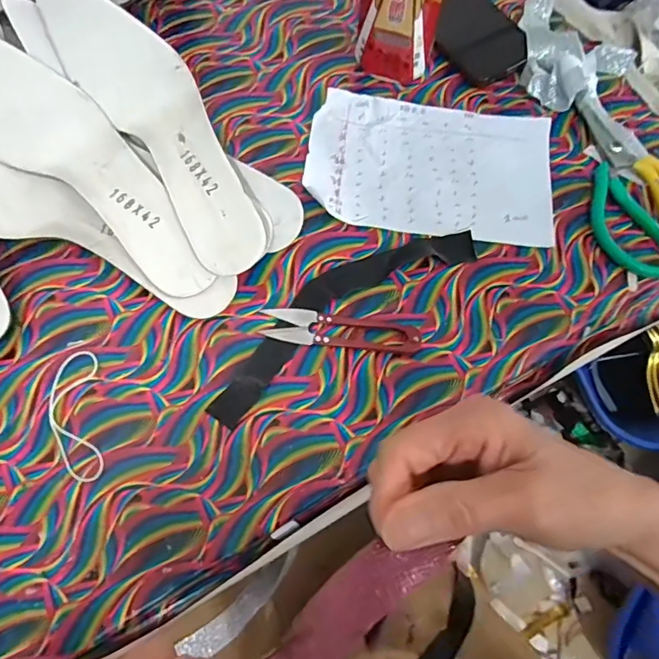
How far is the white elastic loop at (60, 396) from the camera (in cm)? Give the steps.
Edge pixels: (71, 354), (78, 483)
True size ≈ 8.8 cm
Size in pixels = √((78 - 71)² + (483 - 354)²) = 129 px
Focal length ≈ 490 px
Depth = focal length × true size / size in pixels = 490 × 8.8 / 129 = 33.4 cm
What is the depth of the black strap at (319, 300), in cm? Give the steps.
Edge pixels: (207, 412), (469, 234)
True size ≈ 23.9 cm
Size in pixels = √((469 - 207)² + (412 - 234)²) = 317 px
Depth = focal length × true size / size in pixels = 490 × 23.9 / 317 = 36.9 cm
